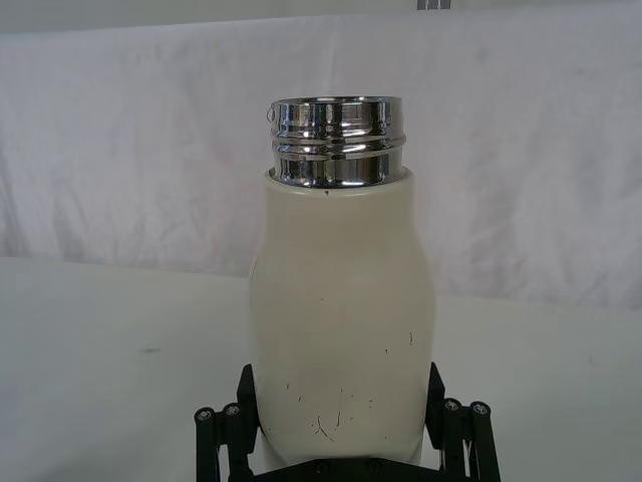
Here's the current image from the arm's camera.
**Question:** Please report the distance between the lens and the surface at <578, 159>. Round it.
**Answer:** 44 centimetres

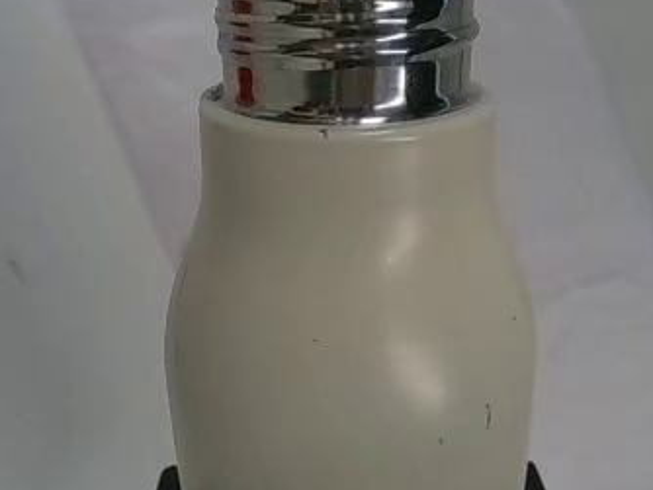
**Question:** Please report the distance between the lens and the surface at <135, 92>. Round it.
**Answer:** 57 centimetres

